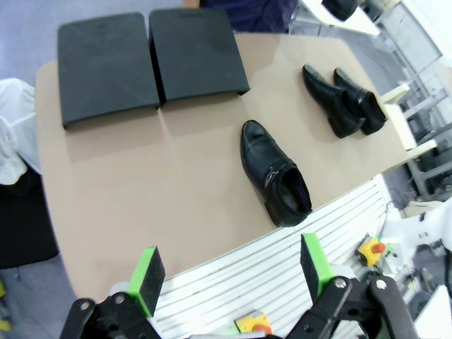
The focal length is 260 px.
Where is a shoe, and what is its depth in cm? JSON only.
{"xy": [272, 174], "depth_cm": 53.3}
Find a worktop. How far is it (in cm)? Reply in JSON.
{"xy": [141, 191], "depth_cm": 51.1}
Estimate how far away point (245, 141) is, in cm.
60.4
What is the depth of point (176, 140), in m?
0.57
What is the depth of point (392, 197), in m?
2.03
